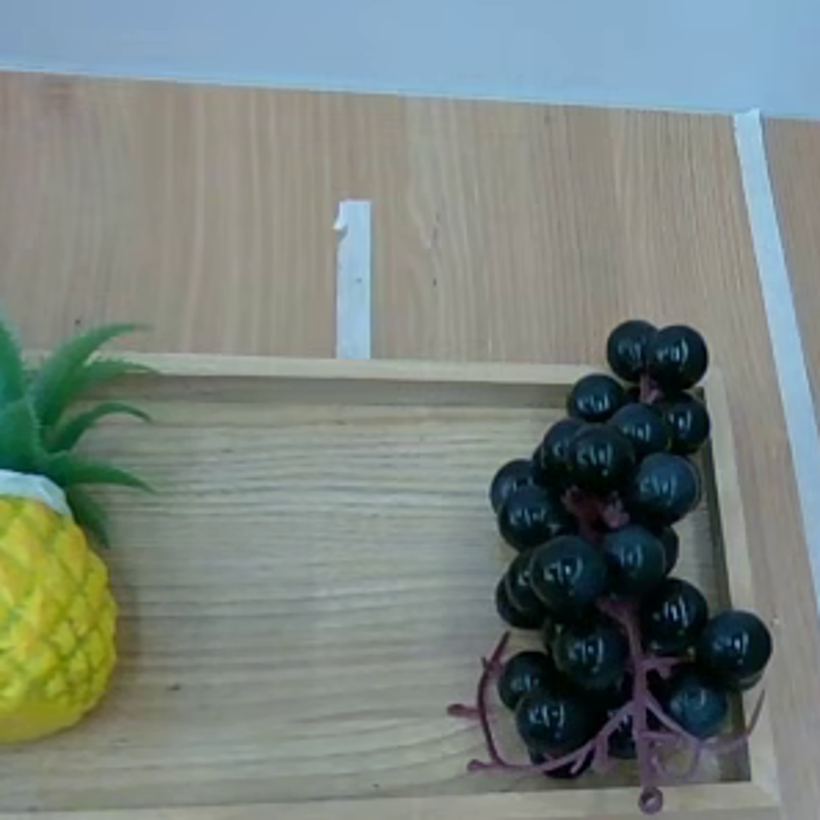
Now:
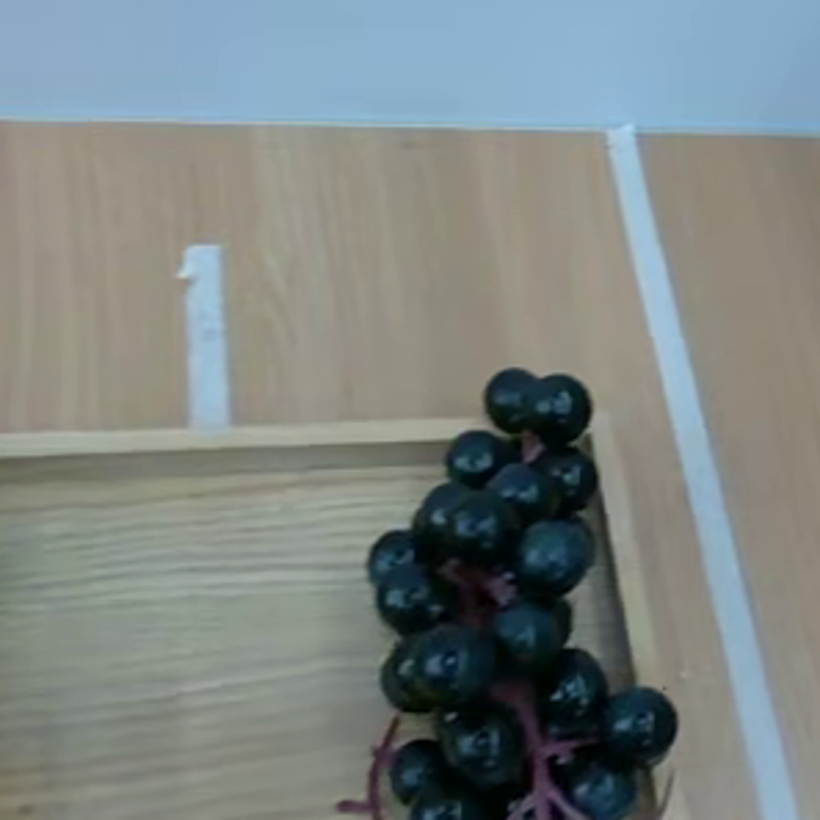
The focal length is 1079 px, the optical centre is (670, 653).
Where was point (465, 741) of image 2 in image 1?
[574, 647]
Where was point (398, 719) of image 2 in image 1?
[509, 634]
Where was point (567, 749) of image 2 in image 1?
[665, 665]
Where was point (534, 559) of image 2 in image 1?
[647, 487]
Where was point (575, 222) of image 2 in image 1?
[699, 197]
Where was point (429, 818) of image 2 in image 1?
[534, 718]
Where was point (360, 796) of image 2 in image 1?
[469, 701]
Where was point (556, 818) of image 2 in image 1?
[652, 726]
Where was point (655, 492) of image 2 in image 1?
[760, 450]
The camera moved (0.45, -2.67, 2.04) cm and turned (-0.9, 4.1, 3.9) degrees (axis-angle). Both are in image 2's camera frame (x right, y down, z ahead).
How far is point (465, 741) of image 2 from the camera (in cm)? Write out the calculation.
Match in image 1: (574, 647)
Lens distortion: small
Corrected for the turn = (574, 647) rotated by (0.9, -4.1, -3.9) degrees = (495, 639)
Parallax in y = 639 - 741 = -102 px
Pixels from centre = 639 - 653 = -14 px
Depth = (focal length * move down - pixels from centre * move ahead) / parallax = (1079 * (-2.67) - (-14) * 2.04) / (-102) = (-2880.93 - (-28.56)) / (-102) = -2852.37 / (-102) = 28.0 cm
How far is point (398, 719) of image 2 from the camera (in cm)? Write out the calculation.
Match in image 1: (509, 634)
Lens distortion: small
Corrected for the turn = (509, 634) rotated by (0.9, -4.1, -3.9) degrees = (428, 630)
Parallax in y = 630 - 719 = -89 px
Pixels from centre = 630 - 653 = -23 px
Depth = (focal length * move down - pixels from centre * move ahead) / parallax = (1079 * (-2.67) - (-23) * 2.04) / (-89) = (-2880.93 - (-46.92)) / (-89) = -2834.01 / (-89) = 31.8 cm
